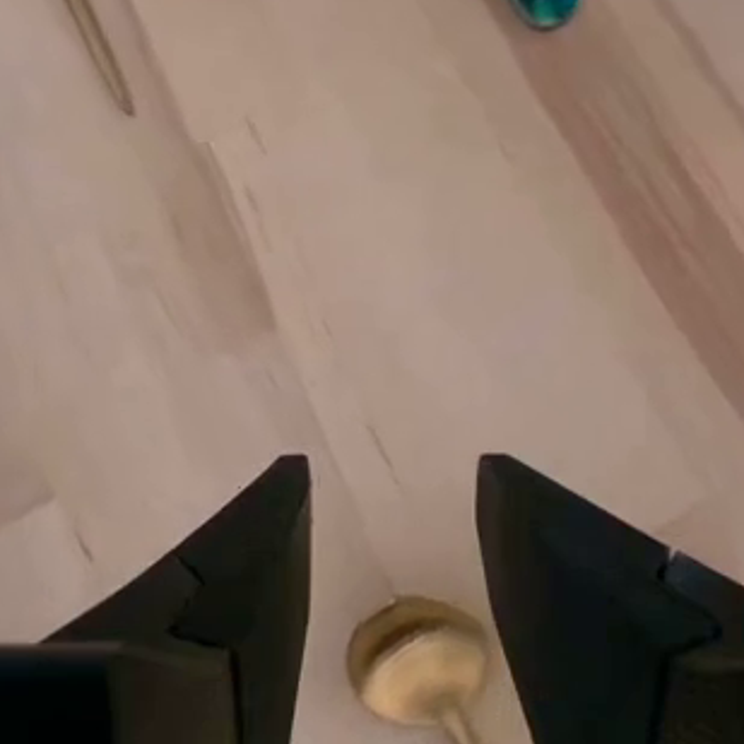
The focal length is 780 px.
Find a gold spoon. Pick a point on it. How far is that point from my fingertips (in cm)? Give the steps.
Where the fingertips would meet: pixel (408, 481), depth: about 10.9 cm
Gold spoon: pixel (420, 644), depth: about 21.1 cm
Ahead = object depth - fingertip depth = 21.1 - 10.9 = 10.2 cm
Right of the fingertips: about 1.3 cm
Down from the fingertips: about 6.2 cm
Total distance = sqrt(ahead^2 + right^2 + down^2) = sqrt(10.2^2 + 1.3^2 + 6.2^2) = 12.0 cm
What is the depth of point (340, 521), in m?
0.239
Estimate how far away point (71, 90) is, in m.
0.293
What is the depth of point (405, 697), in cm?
21.4
